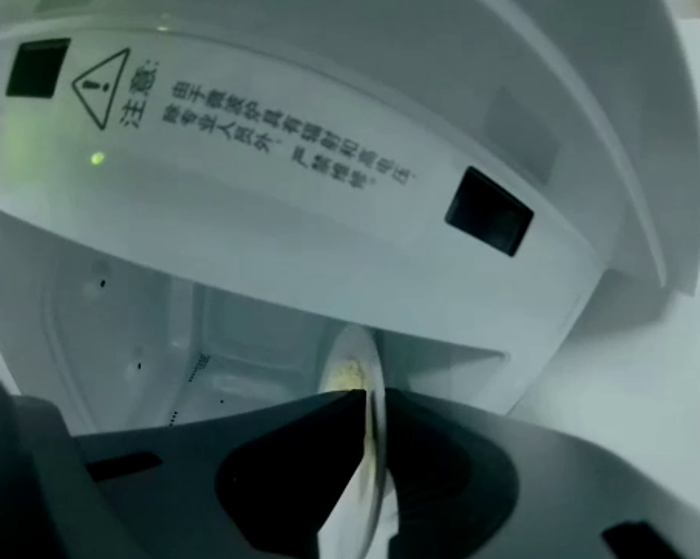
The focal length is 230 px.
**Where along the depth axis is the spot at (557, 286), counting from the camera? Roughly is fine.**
Around 0.06 m.

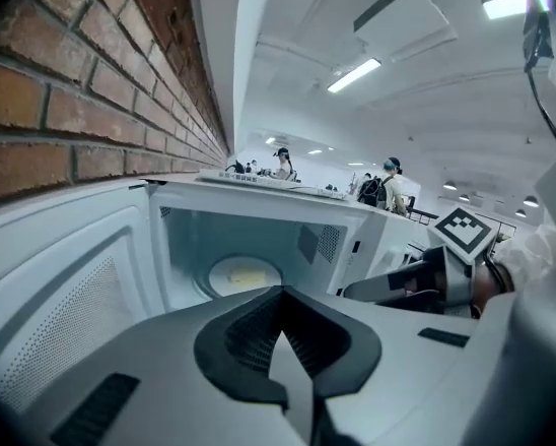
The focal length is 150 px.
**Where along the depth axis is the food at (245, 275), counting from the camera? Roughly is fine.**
Around 0.33 m.

